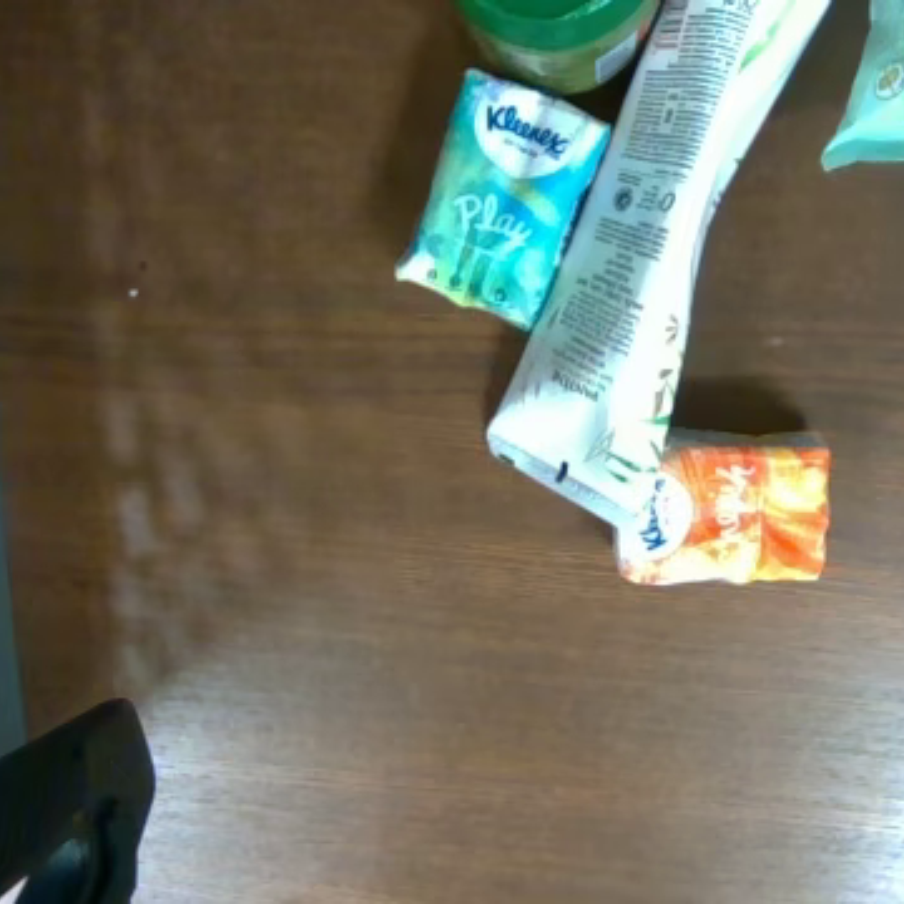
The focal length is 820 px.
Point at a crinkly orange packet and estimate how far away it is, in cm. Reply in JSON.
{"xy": [731, 526], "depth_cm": 29.4}
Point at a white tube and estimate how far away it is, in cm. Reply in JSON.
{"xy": [586, 410], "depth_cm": 27.8}
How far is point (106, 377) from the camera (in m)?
0.325
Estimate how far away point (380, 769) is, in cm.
35.0
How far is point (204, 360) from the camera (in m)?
0.321
